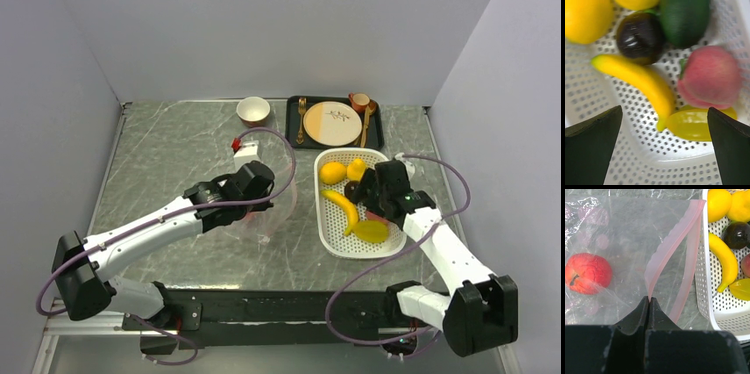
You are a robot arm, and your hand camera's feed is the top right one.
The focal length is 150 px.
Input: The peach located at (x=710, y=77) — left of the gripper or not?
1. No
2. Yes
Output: 1
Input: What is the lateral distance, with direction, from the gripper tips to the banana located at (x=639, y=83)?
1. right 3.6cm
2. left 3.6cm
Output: 2
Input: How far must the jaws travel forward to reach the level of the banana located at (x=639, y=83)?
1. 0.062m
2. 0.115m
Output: 1
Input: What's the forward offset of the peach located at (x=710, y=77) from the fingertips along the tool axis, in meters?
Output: 0.028m
